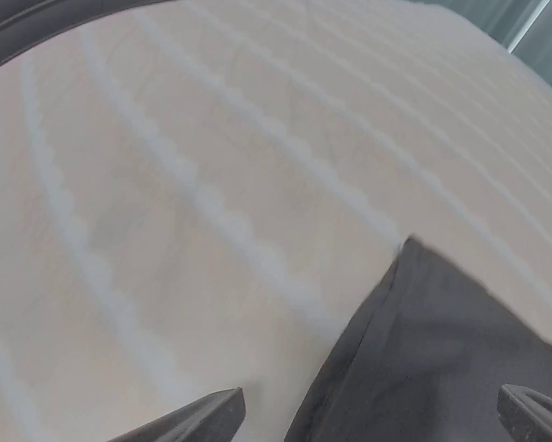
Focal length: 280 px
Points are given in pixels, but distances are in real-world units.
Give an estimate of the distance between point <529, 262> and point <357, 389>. Approx. 7.6 in
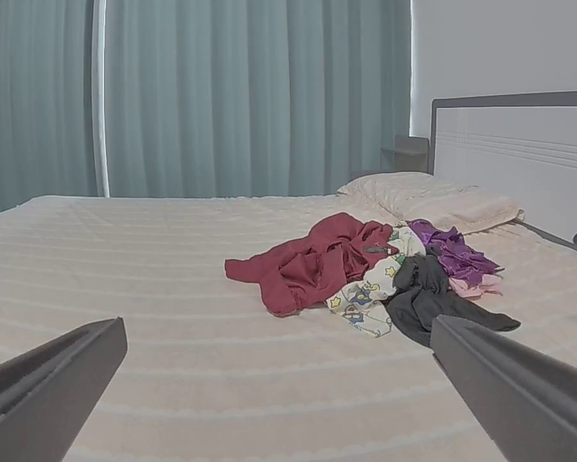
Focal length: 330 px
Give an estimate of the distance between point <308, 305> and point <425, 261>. Approx. 10.2 in
